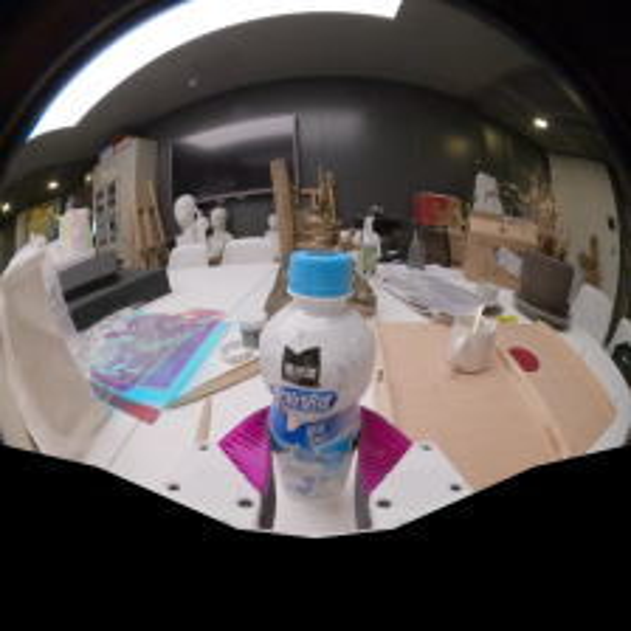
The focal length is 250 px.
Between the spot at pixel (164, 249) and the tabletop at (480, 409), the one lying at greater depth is the spot at pixel (164, 249).
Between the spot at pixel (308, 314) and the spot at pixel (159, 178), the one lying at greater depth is the spot at pixel (159, 178).
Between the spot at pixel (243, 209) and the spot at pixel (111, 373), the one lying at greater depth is the spot at pixel (243, 209).
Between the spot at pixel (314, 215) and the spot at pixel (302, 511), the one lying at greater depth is the spot at pixel (314, 215).
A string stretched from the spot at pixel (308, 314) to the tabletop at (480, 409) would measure 335mm.
